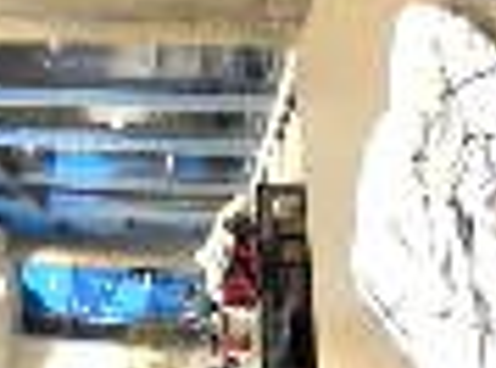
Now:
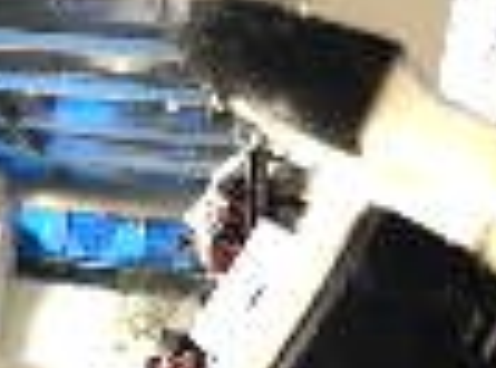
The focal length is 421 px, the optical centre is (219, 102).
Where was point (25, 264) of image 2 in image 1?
[30, 323]
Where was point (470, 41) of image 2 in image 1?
[408, 51]
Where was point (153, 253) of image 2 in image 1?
[159, 307]
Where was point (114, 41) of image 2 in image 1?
[110, 94]
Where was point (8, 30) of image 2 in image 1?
[7, 86]
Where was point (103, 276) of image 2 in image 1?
[110, 331]
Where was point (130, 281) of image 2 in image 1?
[138, 336]
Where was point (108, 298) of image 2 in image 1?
[116, 353]
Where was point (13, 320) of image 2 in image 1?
out of view
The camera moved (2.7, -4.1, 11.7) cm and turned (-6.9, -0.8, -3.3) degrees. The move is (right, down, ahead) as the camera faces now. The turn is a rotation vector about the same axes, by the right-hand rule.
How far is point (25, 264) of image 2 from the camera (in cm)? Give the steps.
Match in image 1: (30, 323)
Lens distortion: too large to triangulate
Estimated depth ≈ 653.2 cm
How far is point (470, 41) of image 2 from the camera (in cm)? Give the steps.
Match in image 1: (408, 51)
Lens distortion: too large to triangulate
Estimated depth ≈ 22.4 cm
